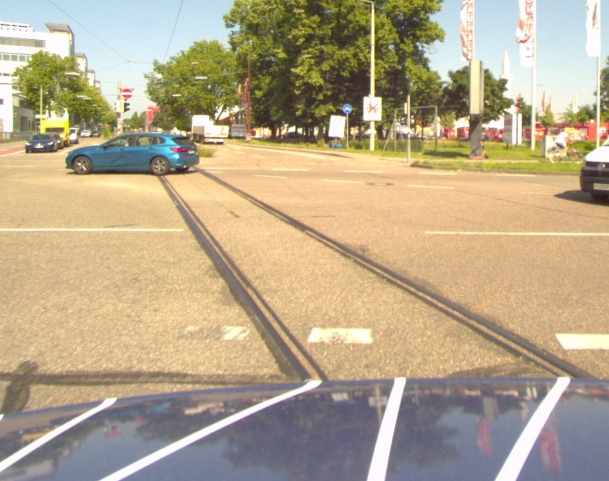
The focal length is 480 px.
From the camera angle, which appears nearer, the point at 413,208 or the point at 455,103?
the point at 413,208

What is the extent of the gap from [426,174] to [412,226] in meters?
10.8

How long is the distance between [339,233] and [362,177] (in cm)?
990

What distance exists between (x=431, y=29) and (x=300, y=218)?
142 ft

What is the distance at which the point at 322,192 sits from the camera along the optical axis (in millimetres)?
13157

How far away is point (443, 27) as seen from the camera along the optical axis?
47.9 meters

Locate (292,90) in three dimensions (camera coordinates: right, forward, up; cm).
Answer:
(-124, 5769, 1796)

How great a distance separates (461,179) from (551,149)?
8.22 meters

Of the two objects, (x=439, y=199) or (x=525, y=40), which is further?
(x=525, y=40)

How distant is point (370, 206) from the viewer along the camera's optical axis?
10.7 metres

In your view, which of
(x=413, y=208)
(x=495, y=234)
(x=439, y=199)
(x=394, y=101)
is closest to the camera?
(x=495, y=234)

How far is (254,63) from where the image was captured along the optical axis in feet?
227

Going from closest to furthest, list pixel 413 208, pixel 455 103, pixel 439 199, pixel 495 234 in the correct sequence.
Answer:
1. pixel 495 234
2. pixel 413 208
3. pixel 439 199
4. pixel 455 103

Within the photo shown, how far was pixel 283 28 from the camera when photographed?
72.0 metres

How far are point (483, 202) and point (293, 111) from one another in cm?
4516

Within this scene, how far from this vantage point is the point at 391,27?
45409mm

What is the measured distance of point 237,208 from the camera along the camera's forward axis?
1075 cm

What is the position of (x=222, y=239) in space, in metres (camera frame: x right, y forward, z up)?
(-1.16, 7.99, 0.06)

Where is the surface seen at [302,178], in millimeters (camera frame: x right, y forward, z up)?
(38, 17059, 2136)

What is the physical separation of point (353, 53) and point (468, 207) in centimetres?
4068

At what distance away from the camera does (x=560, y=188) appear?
46.8ft

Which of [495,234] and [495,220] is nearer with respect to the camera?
[495,234]

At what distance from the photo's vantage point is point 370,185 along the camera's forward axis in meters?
14.8
